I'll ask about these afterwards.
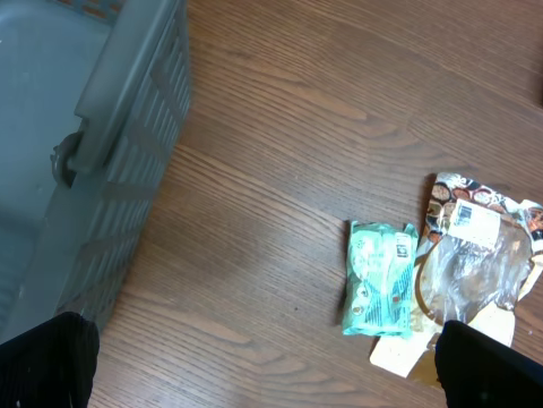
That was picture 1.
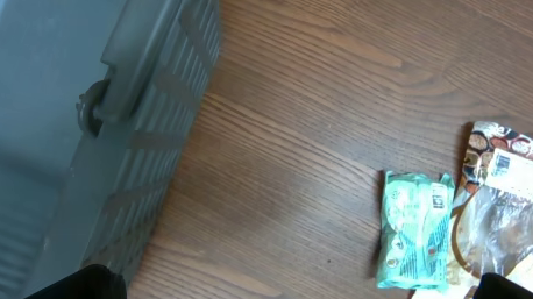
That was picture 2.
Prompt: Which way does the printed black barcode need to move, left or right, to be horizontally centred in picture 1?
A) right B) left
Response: B

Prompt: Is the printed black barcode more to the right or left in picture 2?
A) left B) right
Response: B

